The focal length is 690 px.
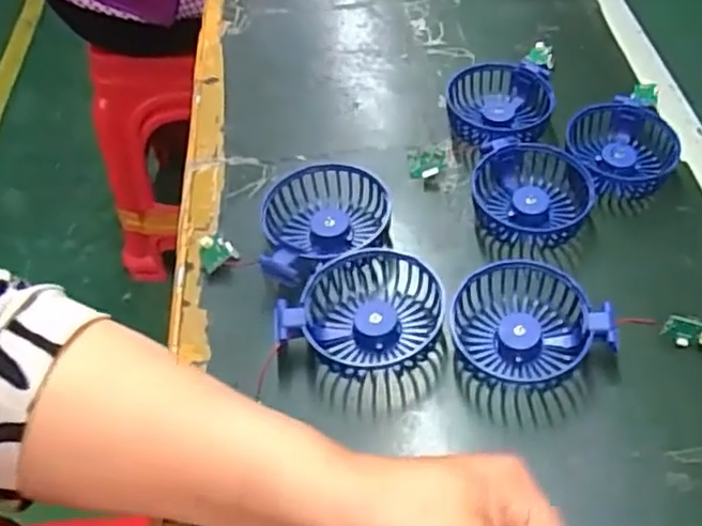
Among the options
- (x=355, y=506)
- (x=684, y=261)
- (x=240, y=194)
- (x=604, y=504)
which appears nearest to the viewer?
(x=355, y=506)

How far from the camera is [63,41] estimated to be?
66.64 inches

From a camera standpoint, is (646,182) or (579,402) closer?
(579,402)

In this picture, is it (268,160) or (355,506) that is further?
(268,160)

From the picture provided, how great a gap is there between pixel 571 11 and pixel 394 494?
0.542 m

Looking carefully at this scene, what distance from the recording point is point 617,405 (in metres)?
0.405

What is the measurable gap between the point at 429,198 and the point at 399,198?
0.077 ft

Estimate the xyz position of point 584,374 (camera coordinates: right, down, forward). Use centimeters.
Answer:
(15.2, 7.2, 42.5)

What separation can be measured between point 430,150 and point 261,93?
0.171 m

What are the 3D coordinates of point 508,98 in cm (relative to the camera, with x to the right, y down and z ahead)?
(13.8, -14.2, 57.2)

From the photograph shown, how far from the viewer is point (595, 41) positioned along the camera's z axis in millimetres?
657

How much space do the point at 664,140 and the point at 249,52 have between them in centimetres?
38.0

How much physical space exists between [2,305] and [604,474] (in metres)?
0.321

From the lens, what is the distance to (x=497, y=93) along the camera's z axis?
1.880ft

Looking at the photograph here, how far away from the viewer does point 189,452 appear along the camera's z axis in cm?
33.1

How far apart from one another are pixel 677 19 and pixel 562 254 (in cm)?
84.4

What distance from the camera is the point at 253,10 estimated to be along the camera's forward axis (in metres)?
0.693

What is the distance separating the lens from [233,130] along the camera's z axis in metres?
0.588

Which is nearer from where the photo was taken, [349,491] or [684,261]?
[349,491]

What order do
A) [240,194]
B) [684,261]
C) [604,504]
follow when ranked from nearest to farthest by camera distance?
1. [604,504]
2. [684,261]
3. [240,194]

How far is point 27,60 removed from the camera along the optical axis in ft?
5.519

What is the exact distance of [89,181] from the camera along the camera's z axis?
1604 millimetres

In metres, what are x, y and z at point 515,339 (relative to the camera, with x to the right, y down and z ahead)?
(0.106, 0.049, 0.426)
